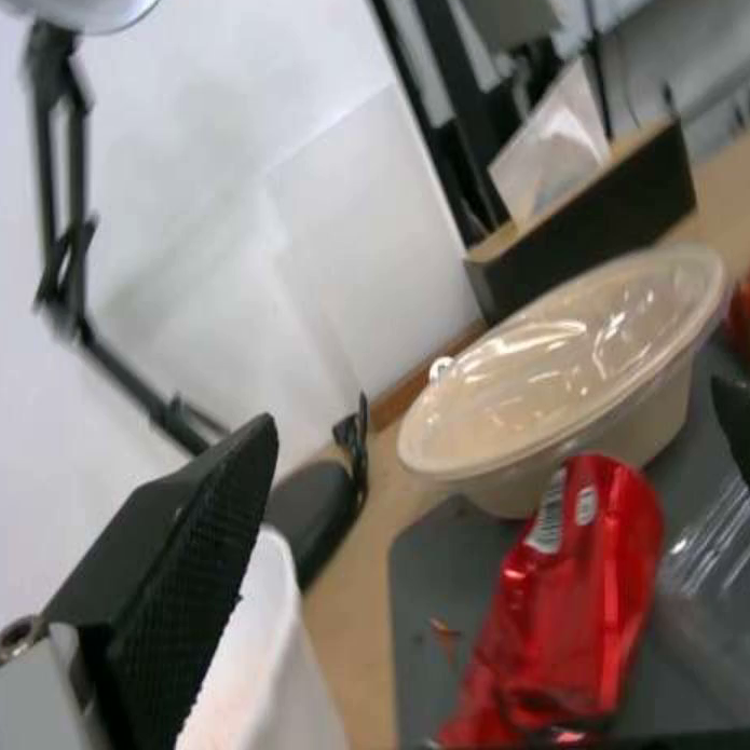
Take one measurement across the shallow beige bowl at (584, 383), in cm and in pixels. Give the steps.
Real size ≈ 18.8 cm
Opposite edges: (405, 468), (718, 320)
Size in pixels = √((718 - 405)² + (468 - 320)²) = 346 px
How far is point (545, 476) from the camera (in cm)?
29.4
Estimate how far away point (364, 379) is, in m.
0.581
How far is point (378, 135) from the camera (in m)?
0.518
